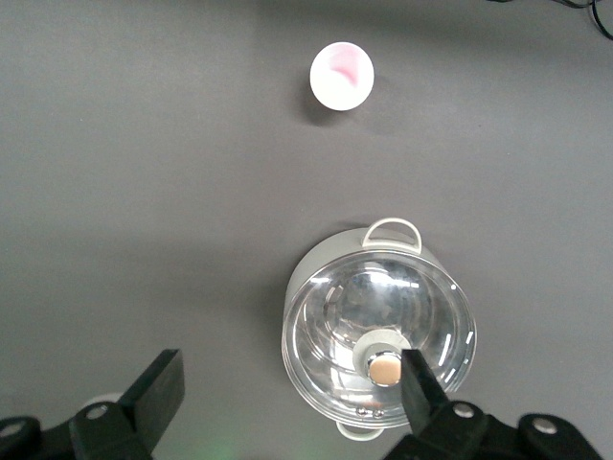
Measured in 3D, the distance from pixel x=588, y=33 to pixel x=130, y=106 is 64.8 cm.
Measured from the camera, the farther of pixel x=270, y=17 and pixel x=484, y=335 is pixel x=484, y=335.
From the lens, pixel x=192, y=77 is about 52.1 cm away.
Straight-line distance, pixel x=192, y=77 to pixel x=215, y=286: 31.1 cm.
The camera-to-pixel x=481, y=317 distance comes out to 59.2 cm.
